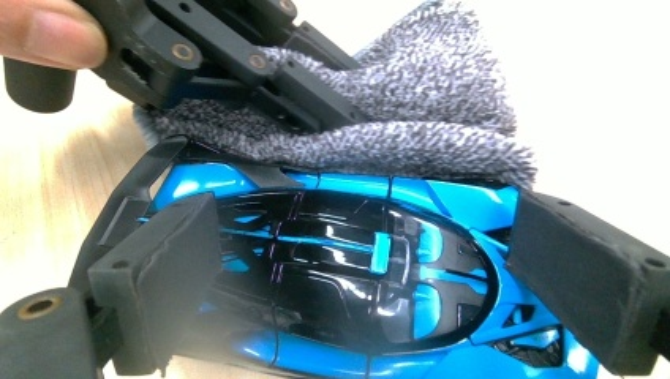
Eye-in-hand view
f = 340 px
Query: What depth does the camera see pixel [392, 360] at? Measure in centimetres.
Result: 8.6
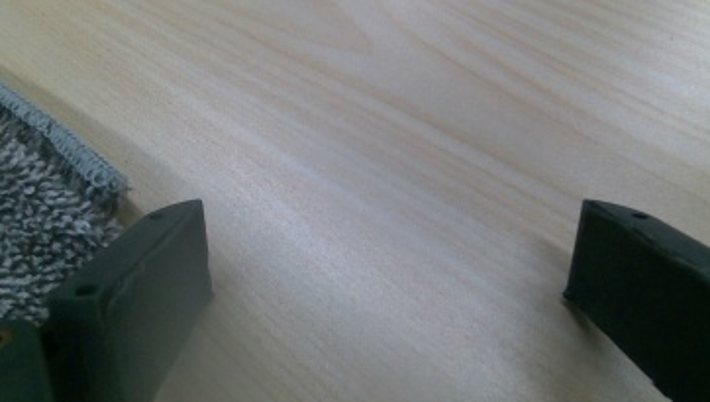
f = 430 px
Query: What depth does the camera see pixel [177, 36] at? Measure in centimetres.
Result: 13.9
